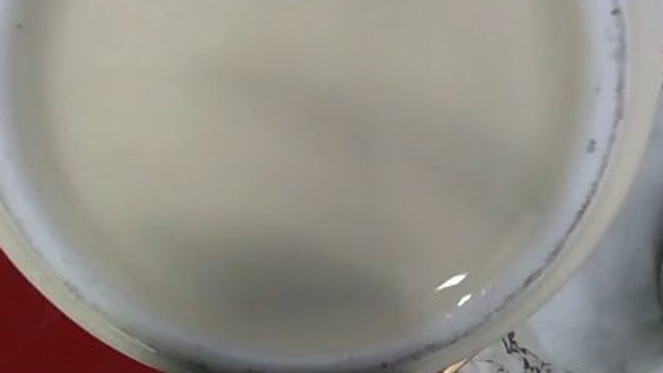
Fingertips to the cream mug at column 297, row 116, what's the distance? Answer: 8.0cm
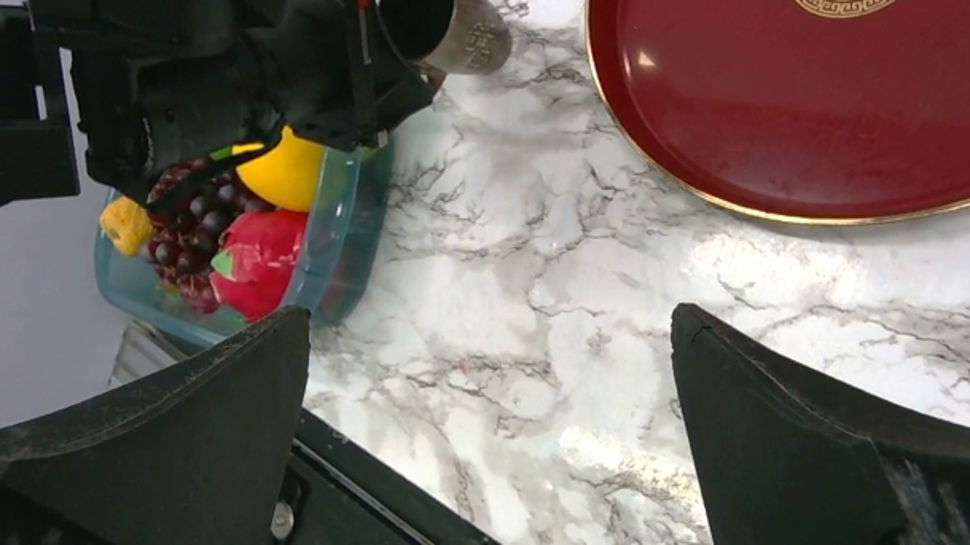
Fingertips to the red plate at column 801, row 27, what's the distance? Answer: 28.3cm
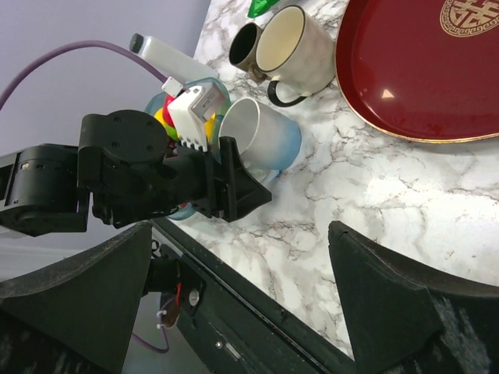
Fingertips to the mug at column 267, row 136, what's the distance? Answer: 26.3cm
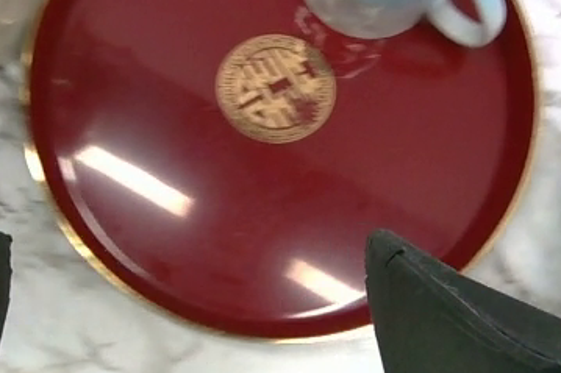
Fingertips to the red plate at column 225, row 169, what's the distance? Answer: 22.1cm
